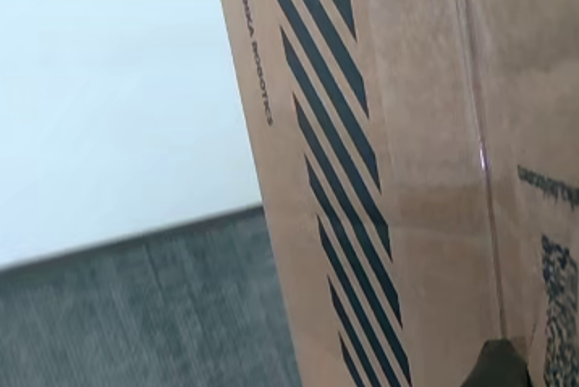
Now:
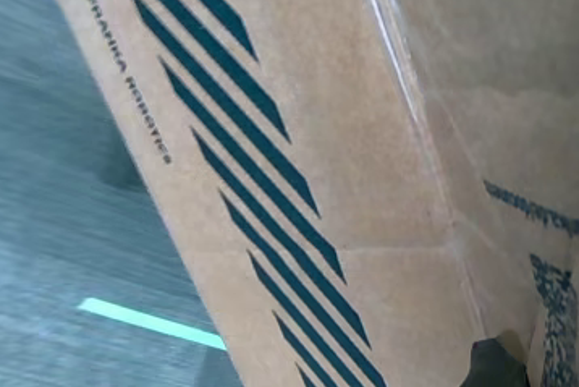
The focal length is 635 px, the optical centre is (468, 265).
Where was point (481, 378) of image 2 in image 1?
on the gripper
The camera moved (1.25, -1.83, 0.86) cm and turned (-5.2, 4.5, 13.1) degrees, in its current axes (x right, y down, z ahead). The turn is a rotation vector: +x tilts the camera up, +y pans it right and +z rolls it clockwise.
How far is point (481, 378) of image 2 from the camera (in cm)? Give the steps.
In image 1: it moves with the camera, so can't triangulate
Depth by eye ≈ 8.7 cm
